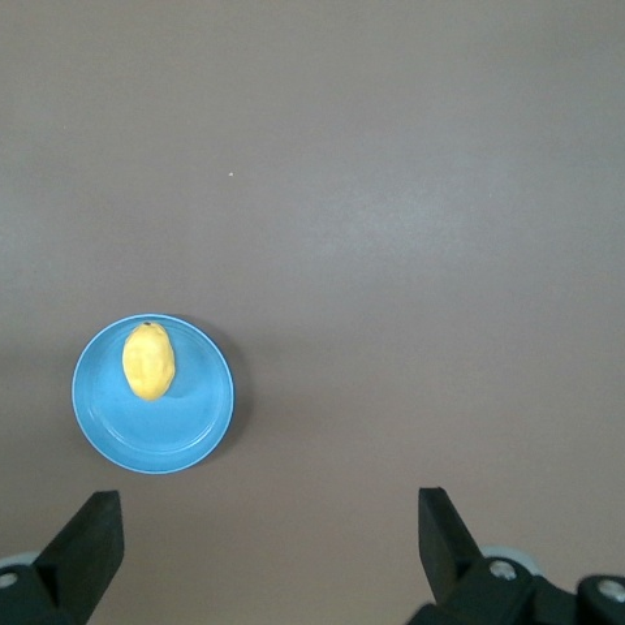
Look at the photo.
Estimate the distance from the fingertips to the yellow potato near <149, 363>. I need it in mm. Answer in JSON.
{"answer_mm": 433}

